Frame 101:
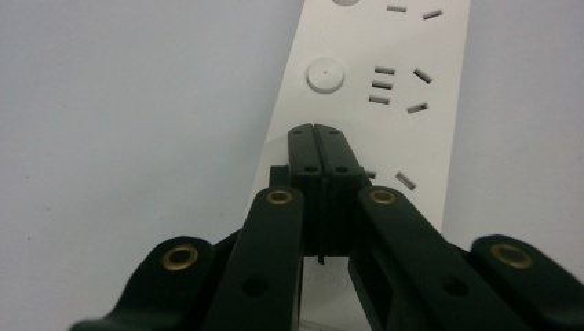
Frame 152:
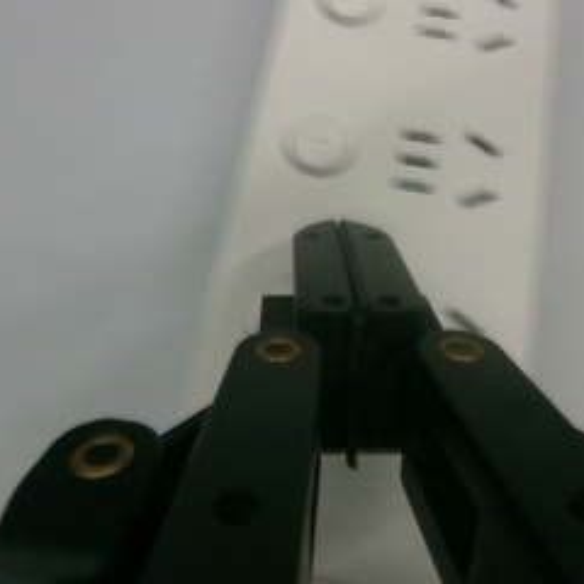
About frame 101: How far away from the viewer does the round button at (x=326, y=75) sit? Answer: 0.116 metres
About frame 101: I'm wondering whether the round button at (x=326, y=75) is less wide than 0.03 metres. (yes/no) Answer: yes
